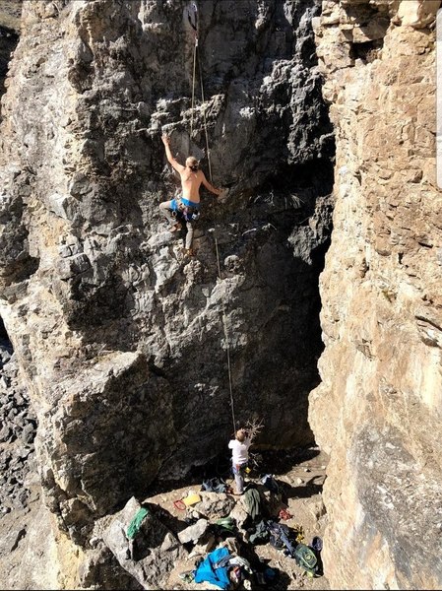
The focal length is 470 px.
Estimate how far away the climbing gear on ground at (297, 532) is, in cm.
861.7
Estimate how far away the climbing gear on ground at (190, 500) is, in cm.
903.1
